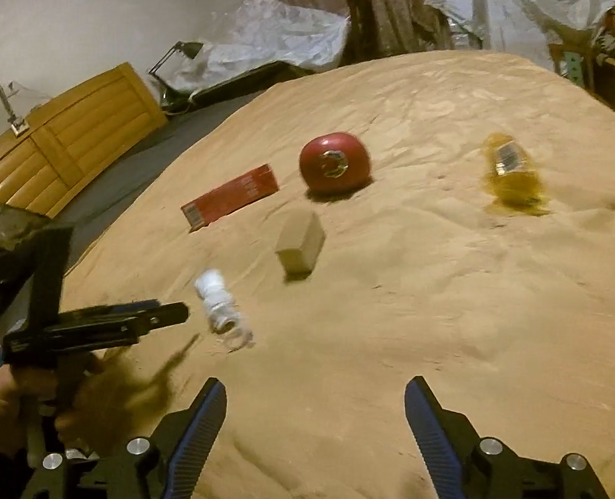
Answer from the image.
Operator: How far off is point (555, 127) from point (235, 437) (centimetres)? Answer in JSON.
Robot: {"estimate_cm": 55.0}
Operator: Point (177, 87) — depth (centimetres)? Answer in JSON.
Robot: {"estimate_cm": 172.6}
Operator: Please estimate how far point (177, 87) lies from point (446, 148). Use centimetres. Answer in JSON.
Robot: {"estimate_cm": 190.9}
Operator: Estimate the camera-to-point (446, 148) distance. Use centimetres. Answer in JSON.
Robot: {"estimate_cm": 37.3}
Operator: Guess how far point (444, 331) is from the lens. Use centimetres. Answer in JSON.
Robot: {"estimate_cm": 18.6}
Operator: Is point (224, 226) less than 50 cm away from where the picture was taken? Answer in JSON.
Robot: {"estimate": true}
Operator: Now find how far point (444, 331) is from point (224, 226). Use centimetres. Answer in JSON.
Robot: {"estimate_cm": 28.9}
